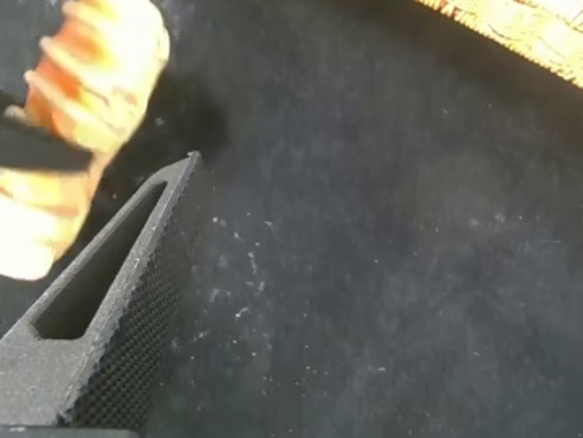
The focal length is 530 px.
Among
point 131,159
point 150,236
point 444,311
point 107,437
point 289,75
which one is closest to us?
point 107,437

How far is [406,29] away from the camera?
27.0cm

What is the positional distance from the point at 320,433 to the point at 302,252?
0.309ft

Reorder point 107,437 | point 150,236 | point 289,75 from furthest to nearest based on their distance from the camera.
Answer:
point 289,75
point 150,236
point 107,437

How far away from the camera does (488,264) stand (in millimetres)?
254

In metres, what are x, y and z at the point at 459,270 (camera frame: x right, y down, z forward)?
(0.085, 0.026, 0.258)

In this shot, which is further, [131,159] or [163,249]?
[131,159]

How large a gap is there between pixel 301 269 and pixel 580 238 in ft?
0.468

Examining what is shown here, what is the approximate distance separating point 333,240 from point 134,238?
171mm

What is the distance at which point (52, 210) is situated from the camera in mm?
283

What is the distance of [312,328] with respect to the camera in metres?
0.279

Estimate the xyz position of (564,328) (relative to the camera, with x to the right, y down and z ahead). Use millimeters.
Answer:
(133, 54, 243)

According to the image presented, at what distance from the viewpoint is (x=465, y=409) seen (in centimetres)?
25.5

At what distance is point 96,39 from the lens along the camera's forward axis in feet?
0.811

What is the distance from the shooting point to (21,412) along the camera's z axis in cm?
7.8

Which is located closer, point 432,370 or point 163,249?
point 163,249

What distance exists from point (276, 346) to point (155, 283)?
0.609 ft

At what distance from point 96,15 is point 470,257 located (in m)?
0.212

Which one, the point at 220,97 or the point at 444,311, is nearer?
the point at 444,311

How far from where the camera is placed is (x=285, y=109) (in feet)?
0.943

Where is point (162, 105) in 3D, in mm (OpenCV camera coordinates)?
(-72, -65, 308)

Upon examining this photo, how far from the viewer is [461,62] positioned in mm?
261

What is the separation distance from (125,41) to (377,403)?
214 millimetres
